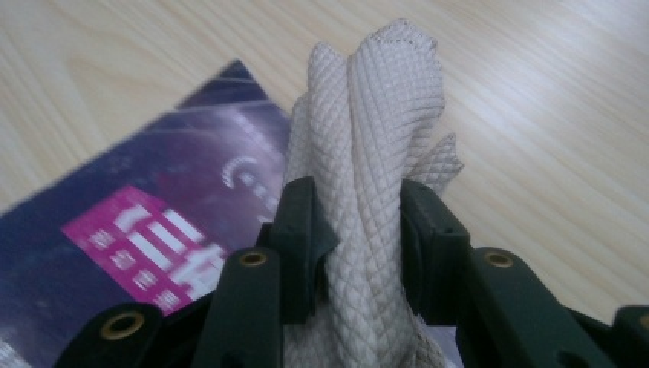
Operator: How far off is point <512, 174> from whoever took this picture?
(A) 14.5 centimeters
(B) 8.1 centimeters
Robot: (A)
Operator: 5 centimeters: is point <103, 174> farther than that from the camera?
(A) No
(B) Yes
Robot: (B)
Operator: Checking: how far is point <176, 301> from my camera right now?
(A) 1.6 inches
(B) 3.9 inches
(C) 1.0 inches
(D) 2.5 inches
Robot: (B)
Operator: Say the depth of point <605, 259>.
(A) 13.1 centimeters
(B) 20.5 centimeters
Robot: (A)
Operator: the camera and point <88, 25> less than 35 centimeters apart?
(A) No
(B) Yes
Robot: (B)
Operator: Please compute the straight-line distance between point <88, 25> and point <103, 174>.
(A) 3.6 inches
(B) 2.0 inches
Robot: (A)
